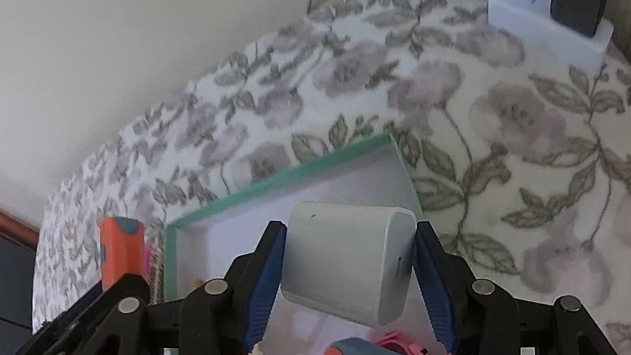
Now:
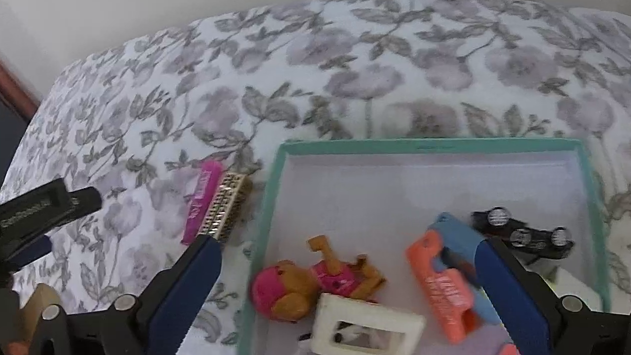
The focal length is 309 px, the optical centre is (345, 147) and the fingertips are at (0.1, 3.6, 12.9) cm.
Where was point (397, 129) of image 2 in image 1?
[244, 181]
